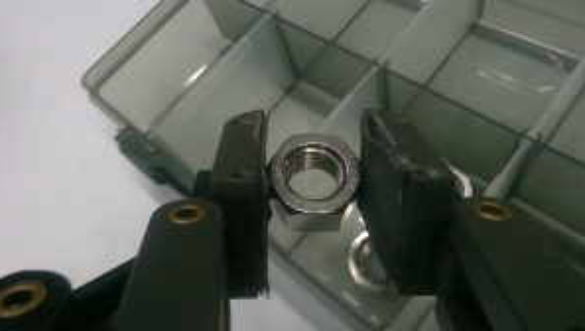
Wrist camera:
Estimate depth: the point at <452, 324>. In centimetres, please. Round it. 7 cm.
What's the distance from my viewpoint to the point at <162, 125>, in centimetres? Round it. 14 cm.
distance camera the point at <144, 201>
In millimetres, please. 186 mm.
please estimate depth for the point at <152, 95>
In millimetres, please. 191 mm.
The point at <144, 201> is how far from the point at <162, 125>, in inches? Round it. 2 in.
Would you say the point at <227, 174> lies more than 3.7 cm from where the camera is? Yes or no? Yes.
